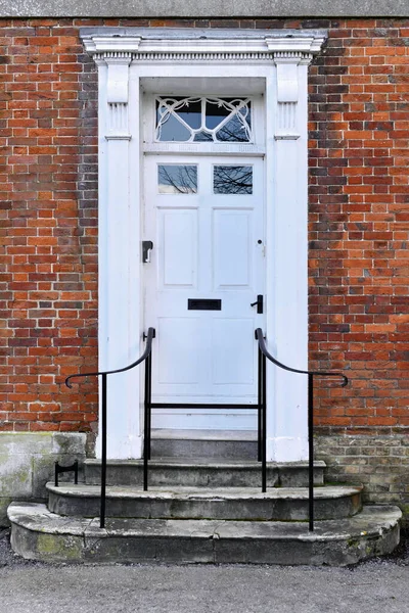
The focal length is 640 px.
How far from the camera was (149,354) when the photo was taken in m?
4.38

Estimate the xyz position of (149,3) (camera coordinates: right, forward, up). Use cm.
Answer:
(-42, 485, 231)

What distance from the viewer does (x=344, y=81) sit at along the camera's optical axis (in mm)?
4836

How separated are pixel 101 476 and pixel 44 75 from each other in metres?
3.03

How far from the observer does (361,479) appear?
4.75 m

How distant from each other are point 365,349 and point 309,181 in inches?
53.0

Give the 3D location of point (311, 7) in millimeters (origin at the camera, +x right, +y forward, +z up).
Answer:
(809, 4824, 2265)

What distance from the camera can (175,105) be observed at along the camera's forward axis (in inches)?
202

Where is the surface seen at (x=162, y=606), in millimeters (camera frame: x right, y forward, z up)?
(-233, 3496, -1647)

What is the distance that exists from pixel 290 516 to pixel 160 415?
136 cm

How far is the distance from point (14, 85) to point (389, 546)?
429 centimetres

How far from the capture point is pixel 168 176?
16.8 ft

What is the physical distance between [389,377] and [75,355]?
2.39 m

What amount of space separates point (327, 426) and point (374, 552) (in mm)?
993

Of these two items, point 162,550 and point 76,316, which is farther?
point 76,316

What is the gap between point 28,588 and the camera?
12.2 feet

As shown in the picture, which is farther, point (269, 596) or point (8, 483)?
point (8, 483)

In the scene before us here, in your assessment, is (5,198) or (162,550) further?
(5,198)

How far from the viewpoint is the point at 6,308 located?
16.0ft

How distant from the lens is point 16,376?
488cm

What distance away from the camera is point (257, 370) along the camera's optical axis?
202 inches
